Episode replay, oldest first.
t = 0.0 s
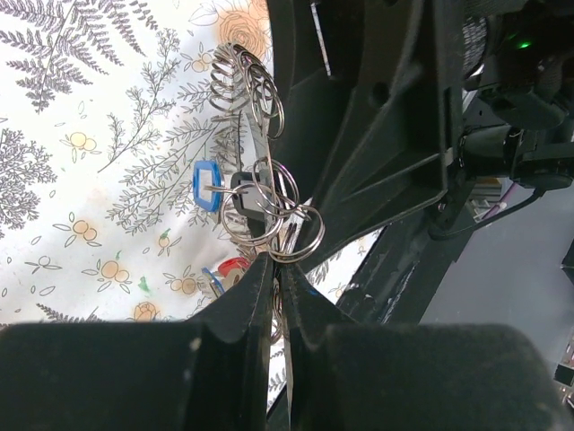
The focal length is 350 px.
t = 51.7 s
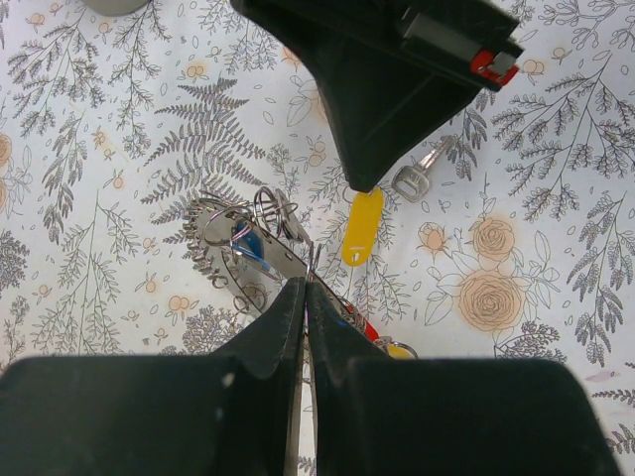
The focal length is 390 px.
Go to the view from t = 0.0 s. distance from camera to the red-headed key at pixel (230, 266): 11.6 inches
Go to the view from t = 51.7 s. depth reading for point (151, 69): 12.3 inches
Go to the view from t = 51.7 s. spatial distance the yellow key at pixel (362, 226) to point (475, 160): 4.1 inches
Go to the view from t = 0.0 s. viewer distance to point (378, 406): 1.2 inches
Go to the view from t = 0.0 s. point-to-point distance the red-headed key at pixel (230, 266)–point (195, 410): 10.2 inches
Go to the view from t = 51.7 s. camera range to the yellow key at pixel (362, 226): 8.8 inches
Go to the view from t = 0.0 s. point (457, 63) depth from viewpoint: 5.5 inches
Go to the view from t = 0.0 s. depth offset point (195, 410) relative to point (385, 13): -3.2 inches
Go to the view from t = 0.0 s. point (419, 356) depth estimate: 1.2 inches
